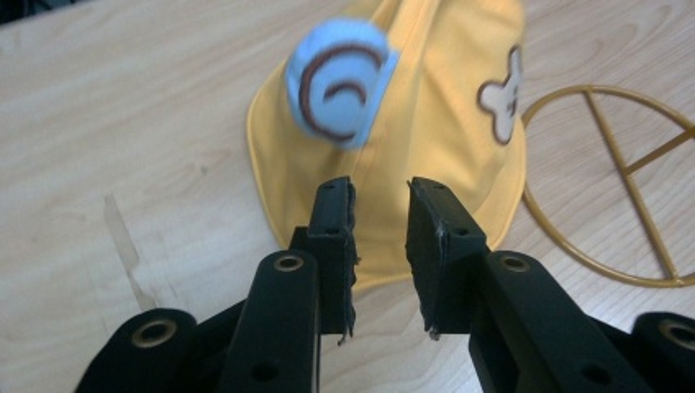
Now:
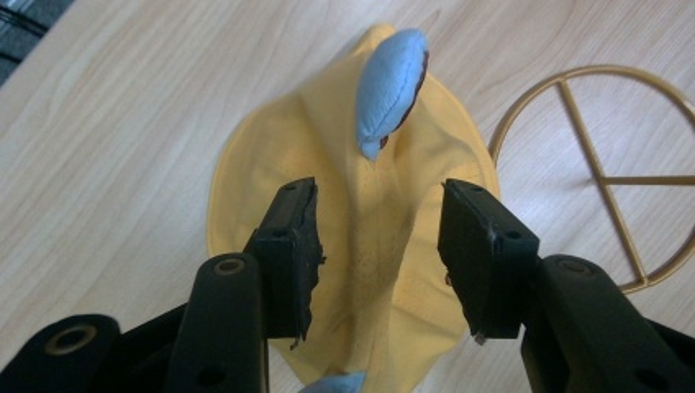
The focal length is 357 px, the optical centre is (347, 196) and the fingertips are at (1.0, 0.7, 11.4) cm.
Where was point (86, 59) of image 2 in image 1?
out of view
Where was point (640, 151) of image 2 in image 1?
[661, 162]
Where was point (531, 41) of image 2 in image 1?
[564, 61]
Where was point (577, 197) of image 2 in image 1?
[599, 182]
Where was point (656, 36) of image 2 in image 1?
[678, 81]
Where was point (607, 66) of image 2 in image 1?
[630, 91]
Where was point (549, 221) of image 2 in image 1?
[570, 195]
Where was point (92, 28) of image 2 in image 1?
out of view
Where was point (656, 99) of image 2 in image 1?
[674, 127]
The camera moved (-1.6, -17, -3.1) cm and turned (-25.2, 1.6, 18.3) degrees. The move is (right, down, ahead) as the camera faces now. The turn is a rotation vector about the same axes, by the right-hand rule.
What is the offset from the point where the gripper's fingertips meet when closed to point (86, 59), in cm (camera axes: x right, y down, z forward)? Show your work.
In image 1: out of view, so can't triangulate
Depth ≈ 24.3 cm
Right of the camera ≈ -18.0 cm
Down from the camera ≈ -9.5 cm
From the fingertips = (right, down, depth) - fingertips = (-18.0, -9.5, 24.3) - (1.0, 0.7, 11.4) = (-19.0, -10.2, 12.9) cm
Between the fingers? no
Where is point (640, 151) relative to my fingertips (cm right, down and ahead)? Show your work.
In image 1: (661, 162)
Lens distortion: small
With the camera's turn undone = (661, 162) rotated by (25.2, -1.6, -18.3) degrees = (654, -135)
Parallax in y = -135 - 151 = -286 px
Pixels from centre = -135 - 196 = -331 px
Depth = (focal length × move down - pixels from centre × move ahead) / parallax = (357 × (-17) - (-331) × (-3.1)) / (-286) = (-6069 - 1026.1) / (-286) = -7095.1 / (-286) = 24.8 cm
Right of the camera ≈ 20.6 cm
Down from the camera ≈ -3.2 cm
From the fingertips = (right, down, depth) - fingertips = (20.6, -3.2, 24.8) - (1.0, 0.7, 11.4) = (19.6, -3.9, 13.4) cm
Between the fingers? no
